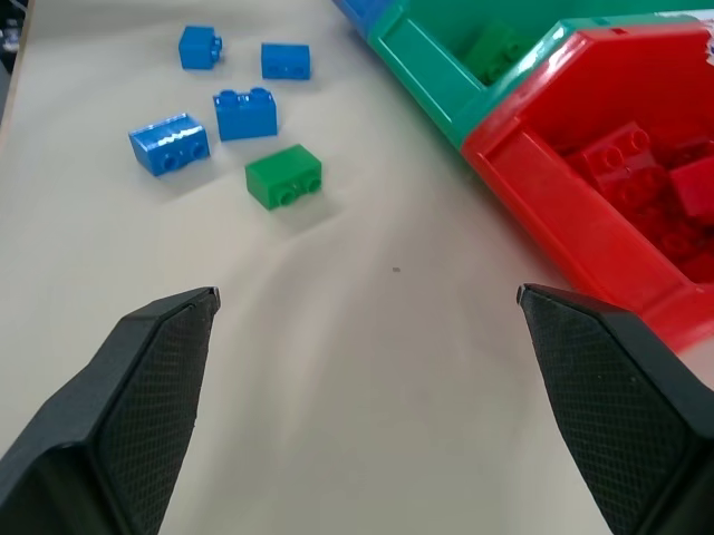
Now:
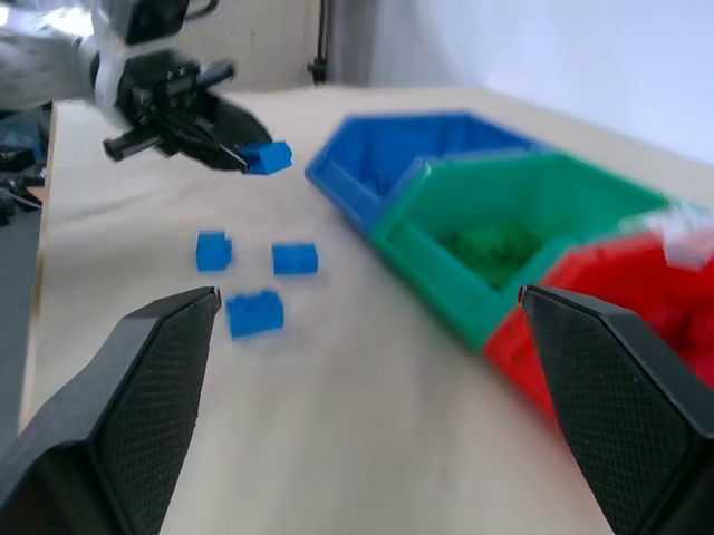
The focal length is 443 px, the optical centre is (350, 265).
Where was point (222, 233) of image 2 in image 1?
[211, 29]
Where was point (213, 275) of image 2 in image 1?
[199, 77]
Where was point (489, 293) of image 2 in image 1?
[480, 86]
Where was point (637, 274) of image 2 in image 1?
[665, 72]
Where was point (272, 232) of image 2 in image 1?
[270, 39]
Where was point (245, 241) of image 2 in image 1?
[239, 45]
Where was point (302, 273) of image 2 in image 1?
[294, 78]
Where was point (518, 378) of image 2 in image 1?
[493, 175]
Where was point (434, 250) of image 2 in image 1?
[431, 44]
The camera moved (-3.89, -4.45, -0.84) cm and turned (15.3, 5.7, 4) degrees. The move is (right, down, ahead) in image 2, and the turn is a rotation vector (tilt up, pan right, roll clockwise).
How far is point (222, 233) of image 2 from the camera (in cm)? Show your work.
Same point in image 1: (211, 29)
Lens distortion: small
Corrected for the turn = (211, 29) rotated by (-15.3, -5.7, -4) degrees = (165, 170)
Parallax in y = 170 − 233 = -63 px
Pixels from centre = 170 − 265 = -95 px
Depth = (focal length × move down − pixels from centre × move ahead) ÷ parallax = (443 × (-4.45) − (-95) × (-0.84)) ÷ (-63) = (-1971.35 − 79.8) ÷ (-63) = -2051.15 ÷ (-63) = 32.6 cm
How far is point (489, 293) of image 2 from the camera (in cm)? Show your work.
Same point in image 1: (480, 86)
Lens distortion: small
Corrected for the turn = (480, 86) rotated by (-15.3, -5.7, -4) degrees = (418, 209)
Parallax in y = 209 − 293 = -84 px
Pixels from centre = 209 − 265 = -56 px
Depth = (focal length × move down − pixels from centre × move ahead) ÷ parallax = (443 × (-4.45) − (-56) × (-0.84)) ÷ (-84) = (-1971.35 − 47.04) ÷ (-84) = -2018.39 ÷ (-84) = 24.0 cm
